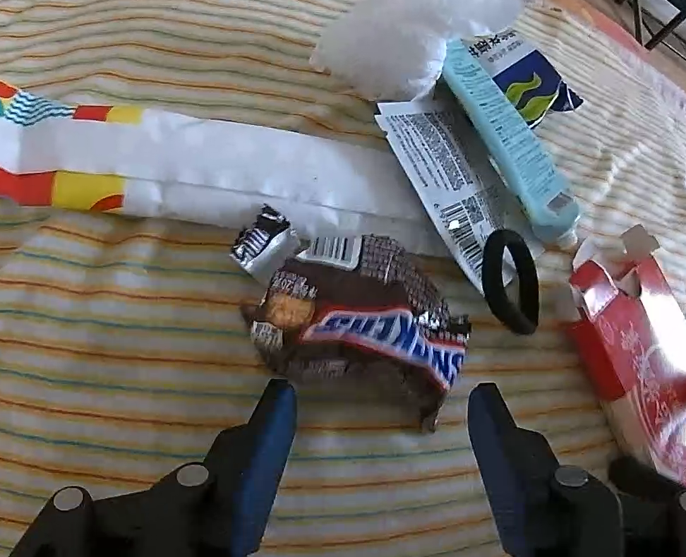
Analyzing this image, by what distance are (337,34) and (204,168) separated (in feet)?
0.272

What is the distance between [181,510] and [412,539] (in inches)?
3.37

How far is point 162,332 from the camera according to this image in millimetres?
120

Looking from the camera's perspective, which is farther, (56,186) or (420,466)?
(420,466)

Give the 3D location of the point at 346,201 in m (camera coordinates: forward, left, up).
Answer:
(0.140, -0.001, 0.025)

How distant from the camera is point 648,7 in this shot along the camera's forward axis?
51.88 inches

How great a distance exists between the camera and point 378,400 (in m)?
0.134

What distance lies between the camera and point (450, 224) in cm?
14.7

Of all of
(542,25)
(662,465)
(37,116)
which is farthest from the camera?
(542,25)

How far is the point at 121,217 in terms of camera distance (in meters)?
0.125

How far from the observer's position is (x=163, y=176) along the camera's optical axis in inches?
4.65

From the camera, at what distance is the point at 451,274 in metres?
0.158

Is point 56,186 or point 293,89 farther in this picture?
point 293,89

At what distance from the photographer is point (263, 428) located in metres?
0.092

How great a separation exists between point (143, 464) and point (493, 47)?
22.6cm

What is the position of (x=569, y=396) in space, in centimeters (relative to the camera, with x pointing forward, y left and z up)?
(15.7, -9.2, -4.9)

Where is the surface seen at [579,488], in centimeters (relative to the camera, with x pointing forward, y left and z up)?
(6.6, -4.3, -3.9)

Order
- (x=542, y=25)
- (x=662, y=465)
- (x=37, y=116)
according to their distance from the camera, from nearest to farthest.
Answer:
(x=37, y=116)
(x=662, y=465)
(x=542, y=25)

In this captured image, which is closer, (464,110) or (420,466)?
(420,466)

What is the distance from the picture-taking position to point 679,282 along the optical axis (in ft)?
0.697

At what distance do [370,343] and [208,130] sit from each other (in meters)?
0.081

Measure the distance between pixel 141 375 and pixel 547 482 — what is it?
108 mm

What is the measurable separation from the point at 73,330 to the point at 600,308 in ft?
0.610
